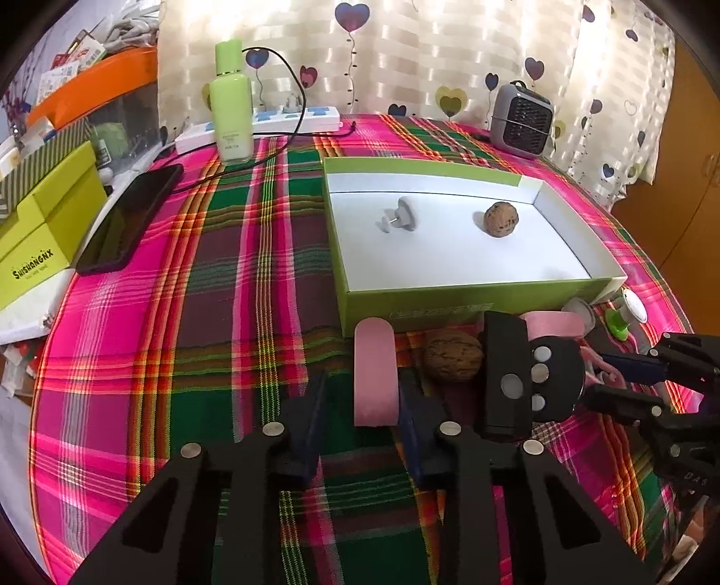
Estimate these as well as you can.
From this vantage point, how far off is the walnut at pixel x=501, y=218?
19.5 cm
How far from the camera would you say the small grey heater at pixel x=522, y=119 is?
32.9 cm
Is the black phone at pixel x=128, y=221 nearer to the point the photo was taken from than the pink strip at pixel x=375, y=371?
no
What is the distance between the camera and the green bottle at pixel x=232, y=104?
21.2 cm
